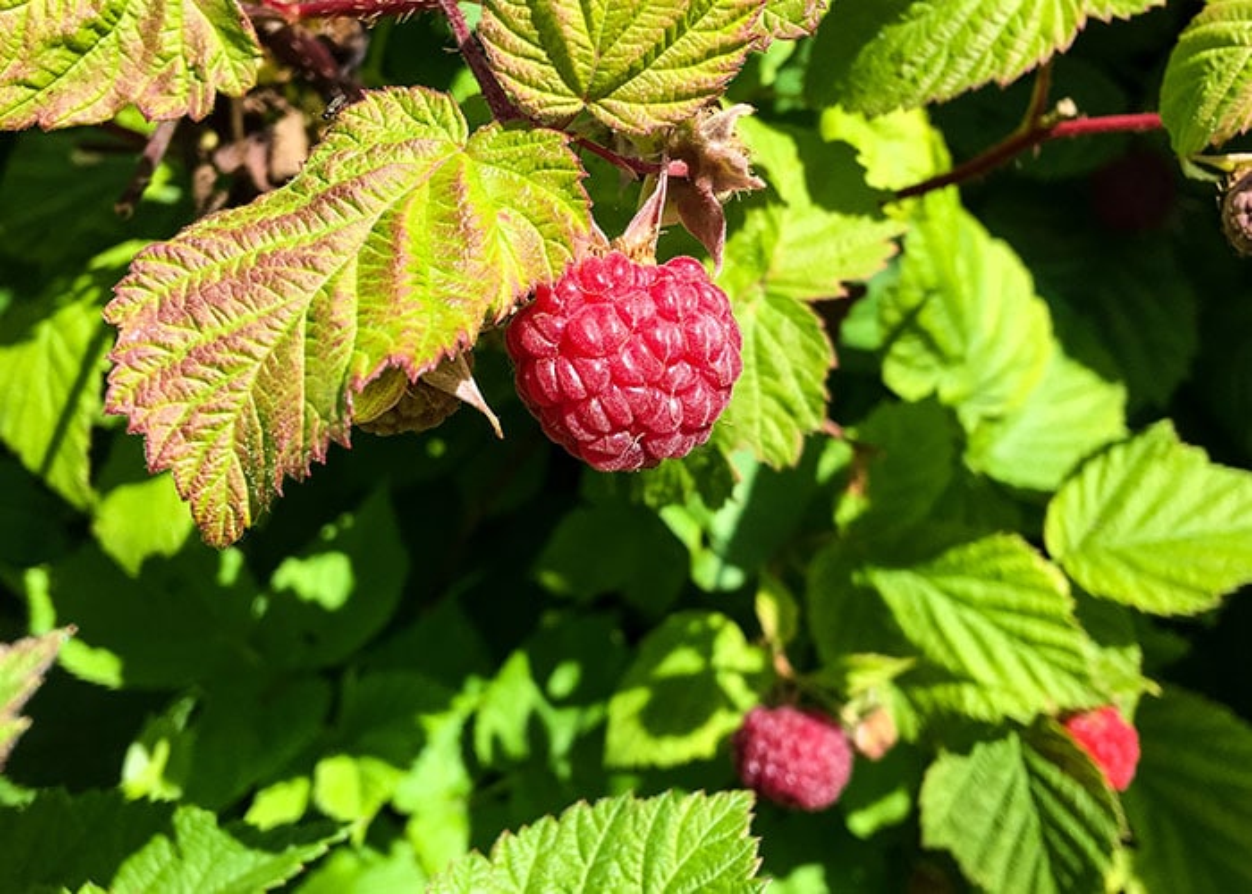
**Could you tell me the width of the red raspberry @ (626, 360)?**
19 millimetres

